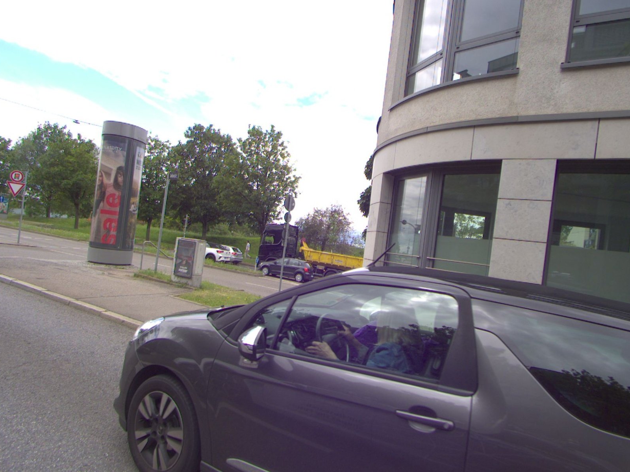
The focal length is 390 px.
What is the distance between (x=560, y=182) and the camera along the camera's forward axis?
4854 millimetres

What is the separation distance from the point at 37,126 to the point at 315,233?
4508cm

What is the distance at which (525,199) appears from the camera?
193 inches

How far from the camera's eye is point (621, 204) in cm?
773

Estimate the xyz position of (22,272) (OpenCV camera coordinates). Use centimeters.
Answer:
(-675, 82, 901)

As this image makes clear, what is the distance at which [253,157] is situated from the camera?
33.0m

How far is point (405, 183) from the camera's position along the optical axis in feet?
22.8

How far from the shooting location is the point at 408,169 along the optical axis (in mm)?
6425

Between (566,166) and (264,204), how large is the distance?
29.4m

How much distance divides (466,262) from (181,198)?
37.1 metres

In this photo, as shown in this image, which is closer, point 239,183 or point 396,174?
point 396,174

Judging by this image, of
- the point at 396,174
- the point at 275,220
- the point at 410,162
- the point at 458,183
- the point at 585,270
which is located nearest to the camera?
the point at 585,270

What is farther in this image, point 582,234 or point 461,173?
point 461,173

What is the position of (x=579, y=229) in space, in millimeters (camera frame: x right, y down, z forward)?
(3255, -70, 4751)

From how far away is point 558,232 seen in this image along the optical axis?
487 centimetres

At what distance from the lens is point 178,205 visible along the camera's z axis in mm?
41424

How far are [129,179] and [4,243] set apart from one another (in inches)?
441

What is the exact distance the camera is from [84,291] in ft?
25.0

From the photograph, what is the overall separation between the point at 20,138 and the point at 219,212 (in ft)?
106

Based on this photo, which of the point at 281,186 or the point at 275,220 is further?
the point at 275,220

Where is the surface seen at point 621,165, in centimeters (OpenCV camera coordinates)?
(361, -81, 457)

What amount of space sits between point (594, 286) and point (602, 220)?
613 cm

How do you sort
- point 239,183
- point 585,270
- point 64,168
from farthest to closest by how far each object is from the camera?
1. point 64,168
2. point 239,183
3. point 585,270
